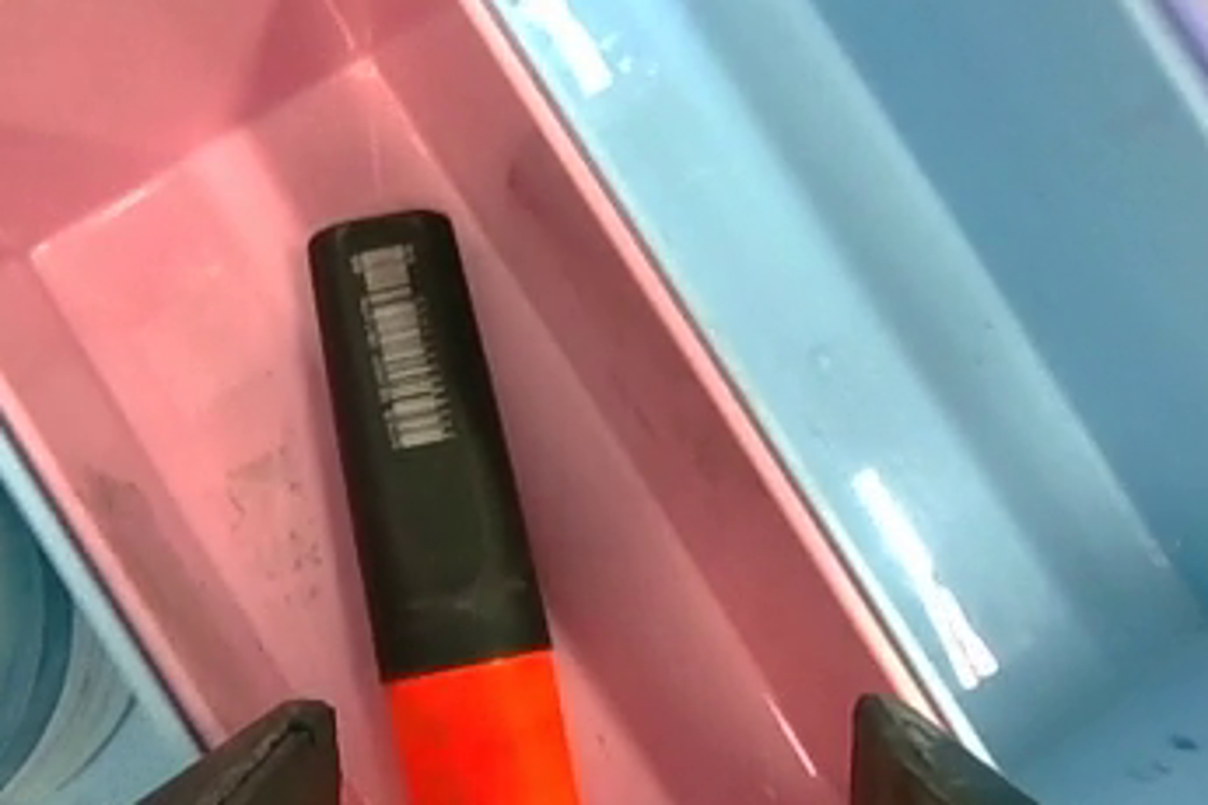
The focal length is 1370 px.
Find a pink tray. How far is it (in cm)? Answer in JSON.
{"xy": [106, 141], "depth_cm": 20.6}
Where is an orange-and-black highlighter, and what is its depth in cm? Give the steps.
Location: (463, 638)
Endpoints: (363, 561), (524, 529)
Size in the image = √((524 - 363)² + (561 - 529)²) = 164 px
Actual size ≈ 2.5 cm
Depth = focal length × actual size / size in the image = 1370 × 2.5 / 164 = 20.9 cm
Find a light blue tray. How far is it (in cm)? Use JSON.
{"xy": [1178, 561], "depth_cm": 23.6}
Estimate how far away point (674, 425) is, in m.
0.19
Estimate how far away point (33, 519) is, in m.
0.15
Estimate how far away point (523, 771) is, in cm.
20.9
